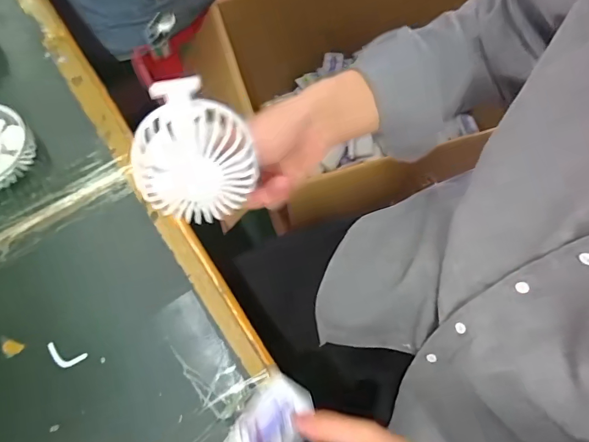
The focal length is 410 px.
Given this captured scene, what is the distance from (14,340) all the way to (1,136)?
20.8 cm

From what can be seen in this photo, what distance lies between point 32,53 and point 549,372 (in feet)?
2.114

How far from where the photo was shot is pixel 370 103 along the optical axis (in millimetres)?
361

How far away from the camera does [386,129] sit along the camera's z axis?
1.311 ft

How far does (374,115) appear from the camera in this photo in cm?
36.3

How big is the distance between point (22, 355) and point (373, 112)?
389 millimetres

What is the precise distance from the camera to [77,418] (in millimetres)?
354

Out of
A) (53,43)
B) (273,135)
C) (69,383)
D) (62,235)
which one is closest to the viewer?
(273,135)

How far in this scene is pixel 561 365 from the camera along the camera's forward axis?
0.357 metres

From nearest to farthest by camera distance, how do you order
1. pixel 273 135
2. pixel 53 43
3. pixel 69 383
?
1. pixel 273 135
2. pixel 69 383
3. pixel 53 43

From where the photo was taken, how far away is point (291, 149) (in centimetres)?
33.5

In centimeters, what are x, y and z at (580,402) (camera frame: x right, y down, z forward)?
(24.4, 15.5, 34.7)

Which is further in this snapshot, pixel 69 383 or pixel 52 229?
pixel 52 229

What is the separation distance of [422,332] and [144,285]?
0.308 m

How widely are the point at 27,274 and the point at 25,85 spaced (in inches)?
9.10

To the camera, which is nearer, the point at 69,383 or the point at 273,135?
the point at 273,135

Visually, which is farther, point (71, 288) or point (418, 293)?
point (418, 293)

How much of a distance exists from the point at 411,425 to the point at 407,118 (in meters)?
0.348

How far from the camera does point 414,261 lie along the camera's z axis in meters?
0.455

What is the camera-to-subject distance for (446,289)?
1.410 ft

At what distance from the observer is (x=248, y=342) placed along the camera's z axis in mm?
382

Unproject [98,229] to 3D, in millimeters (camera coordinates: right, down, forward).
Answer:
(-202, 9, 413)

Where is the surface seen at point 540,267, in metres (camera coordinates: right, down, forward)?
(0.215, 0.041, 0.359)
